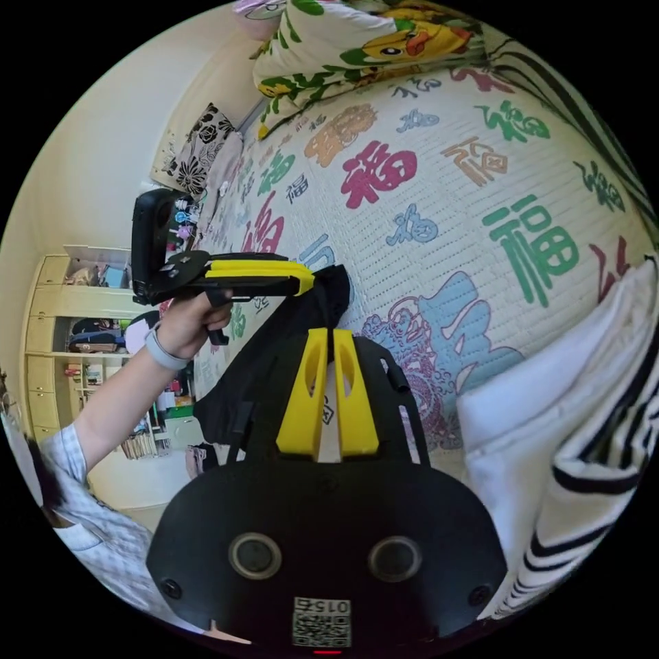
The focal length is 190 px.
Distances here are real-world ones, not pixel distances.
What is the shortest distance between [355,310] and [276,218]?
35.0 centimetres

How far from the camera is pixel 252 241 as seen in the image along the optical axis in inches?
19.75

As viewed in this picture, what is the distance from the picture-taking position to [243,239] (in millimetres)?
555

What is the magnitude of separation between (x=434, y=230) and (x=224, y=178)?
1343mm

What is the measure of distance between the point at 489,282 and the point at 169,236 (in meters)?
2.444

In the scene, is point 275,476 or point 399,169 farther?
point 399,169

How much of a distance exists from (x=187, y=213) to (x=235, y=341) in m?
1.697

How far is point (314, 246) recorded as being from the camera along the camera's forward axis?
13.05 inches

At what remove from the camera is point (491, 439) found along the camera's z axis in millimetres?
96

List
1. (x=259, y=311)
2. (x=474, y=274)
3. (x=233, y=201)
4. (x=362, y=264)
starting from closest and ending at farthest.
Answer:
(x=474, y=274) → (x=362, y=264) → (x=259, y=311) → (x=233, y=201)

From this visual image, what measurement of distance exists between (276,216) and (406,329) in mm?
426

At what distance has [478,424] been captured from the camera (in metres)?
0.107

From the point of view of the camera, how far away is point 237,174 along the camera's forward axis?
2.451 feet

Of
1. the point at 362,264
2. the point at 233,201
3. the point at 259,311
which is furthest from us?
the point at 233,201

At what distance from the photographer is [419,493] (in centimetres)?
4.1

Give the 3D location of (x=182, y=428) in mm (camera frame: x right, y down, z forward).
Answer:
(-2215, 1363, 2160)

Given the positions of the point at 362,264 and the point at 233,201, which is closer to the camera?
the point at 362,264

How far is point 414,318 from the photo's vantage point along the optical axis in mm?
220

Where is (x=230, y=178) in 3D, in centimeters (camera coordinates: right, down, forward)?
(-60.3, -93.9, 83.5)

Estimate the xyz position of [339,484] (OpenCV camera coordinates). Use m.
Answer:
(0.002, 0.042, 0.045)

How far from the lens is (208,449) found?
2.799 ft

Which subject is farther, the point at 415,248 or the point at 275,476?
the point at 415,248

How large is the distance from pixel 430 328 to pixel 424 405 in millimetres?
91
